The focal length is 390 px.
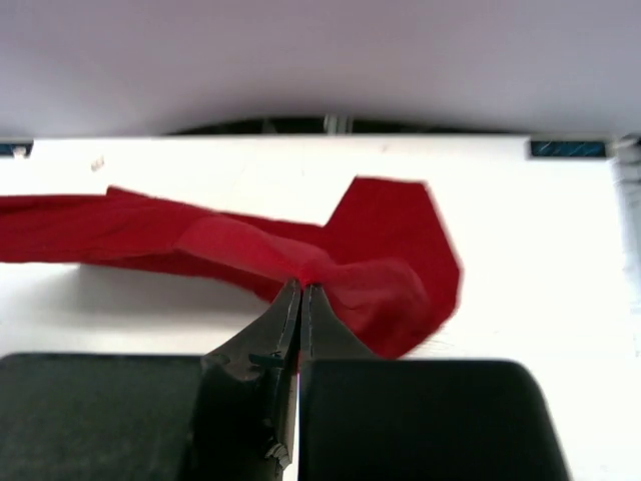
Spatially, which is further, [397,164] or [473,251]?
[397,164]

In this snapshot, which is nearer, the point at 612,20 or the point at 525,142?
the point at 612,20

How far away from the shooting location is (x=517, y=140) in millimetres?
579

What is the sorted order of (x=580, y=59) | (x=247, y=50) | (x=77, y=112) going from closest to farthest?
1. (x=580, y=59)
2. (x=247, y=50)
3. (x=77, y=112)

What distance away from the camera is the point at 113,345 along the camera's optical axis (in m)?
0.589

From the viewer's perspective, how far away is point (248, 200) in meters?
0.622

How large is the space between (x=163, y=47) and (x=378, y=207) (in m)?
0.370

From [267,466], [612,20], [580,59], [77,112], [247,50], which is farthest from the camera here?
[77,112]

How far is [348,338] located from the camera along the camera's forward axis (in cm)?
9.0

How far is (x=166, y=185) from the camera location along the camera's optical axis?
657 millimetres

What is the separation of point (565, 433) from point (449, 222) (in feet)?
0.961

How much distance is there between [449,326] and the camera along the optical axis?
20.31 inches

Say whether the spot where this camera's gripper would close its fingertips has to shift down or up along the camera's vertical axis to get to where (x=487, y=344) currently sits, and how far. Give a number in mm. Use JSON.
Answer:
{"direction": "down", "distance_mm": 109}

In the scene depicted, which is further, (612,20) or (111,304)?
(111,304)

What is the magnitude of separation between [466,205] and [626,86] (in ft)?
0.760

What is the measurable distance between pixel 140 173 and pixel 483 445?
735 mm

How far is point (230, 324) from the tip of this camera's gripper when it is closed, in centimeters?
44.6

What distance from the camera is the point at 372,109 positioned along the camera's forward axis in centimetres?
60.5

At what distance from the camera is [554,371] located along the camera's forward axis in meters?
0.479

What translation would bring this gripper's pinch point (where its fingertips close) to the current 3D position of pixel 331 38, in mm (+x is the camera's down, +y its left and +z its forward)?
(-273, -19, 331)

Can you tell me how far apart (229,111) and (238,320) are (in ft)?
1.129

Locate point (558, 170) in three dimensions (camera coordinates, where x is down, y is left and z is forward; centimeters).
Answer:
(-10.8, -33.9, 55.4)

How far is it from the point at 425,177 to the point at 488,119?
0.417 feet

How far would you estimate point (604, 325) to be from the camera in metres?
0.485

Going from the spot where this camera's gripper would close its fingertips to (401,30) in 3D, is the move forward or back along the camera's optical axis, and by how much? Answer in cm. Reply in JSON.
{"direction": "forward", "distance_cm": 30.2}

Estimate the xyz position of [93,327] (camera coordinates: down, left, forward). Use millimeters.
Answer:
(125, 352, 603)

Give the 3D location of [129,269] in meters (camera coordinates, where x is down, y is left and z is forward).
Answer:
(0.036, 0.304, 0.620)
